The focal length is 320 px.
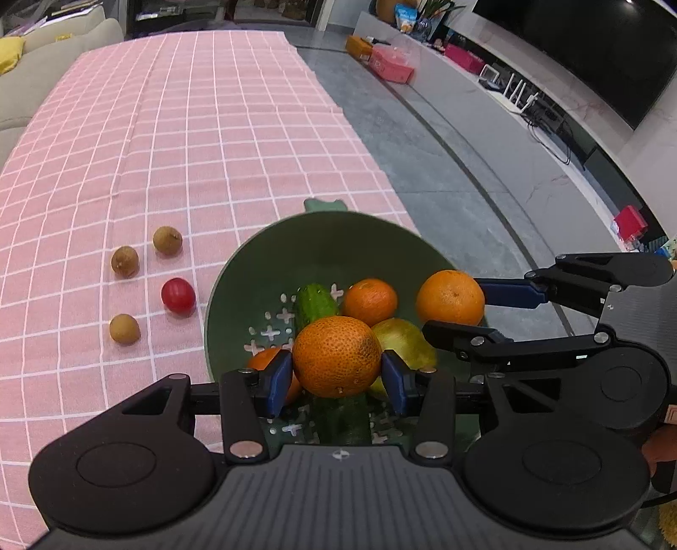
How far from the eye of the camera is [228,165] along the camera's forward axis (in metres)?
0.338

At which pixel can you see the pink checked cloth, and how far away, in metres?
[170,127], 0.350 metres

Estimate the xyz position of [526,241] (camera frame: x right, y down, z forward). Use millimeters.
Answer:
(764, -166, 1128)

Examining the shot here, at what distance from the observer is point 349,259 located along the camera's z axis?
0.831 ft

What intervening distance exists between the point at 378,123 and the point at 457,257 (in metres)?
0.744

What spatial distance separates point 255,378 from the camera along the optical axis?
10.4 centimetres

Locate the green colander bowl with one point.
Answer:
[321,241]

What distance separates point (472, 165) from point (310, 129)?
1.168m

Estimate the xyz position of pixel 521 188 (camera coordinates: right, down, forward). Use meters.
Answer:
(0.838, -0.435, 1.242)

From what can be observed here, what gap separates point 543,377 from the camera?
9.7cm

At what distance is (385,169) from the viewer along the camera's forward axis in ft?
3.598

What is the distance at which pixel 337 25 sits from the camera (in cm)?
209.2

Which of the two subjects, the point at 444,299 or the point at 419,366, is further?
the point at 419,366

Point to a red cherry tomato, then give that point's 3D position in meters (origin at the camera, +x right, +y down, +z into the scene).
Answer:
(179, 297), at (-0.123, 0.011, 0.221)

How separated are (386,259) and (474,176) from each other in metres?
1.249

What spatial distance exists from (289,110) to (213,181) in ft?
0.673

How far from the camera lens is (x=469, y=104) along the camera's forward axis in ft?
4.474

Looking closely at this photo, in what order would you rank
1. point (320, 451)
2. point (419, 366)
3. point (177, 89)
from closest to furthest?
point (320, 451) → point (419, 366) → point (177, 89)

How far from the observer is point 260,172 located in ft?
1.133
